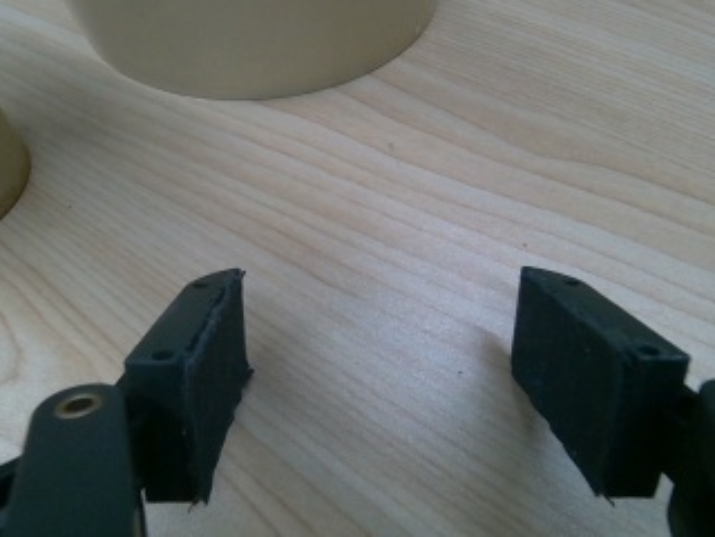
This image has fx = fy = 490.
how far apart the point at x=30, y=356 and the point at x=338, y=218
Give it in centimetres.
~7.9 cm
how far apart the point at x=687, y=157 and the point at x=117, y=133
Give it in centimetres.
~16.7 cm
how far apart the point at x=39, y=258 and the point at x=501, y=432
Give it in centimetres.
~11.7 cm
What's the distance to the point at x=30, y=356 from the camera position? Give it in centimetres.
~10.5 cm
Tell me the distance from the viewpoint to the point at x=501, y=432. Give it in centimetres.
~10.1 cm
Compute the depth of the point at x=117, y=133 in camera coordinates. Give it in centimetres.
~14.1 cm
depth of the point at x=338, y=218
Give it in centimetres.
~12.8 cm
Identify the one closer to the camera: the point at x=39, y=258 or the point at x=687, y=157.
the point at x=39, y=258
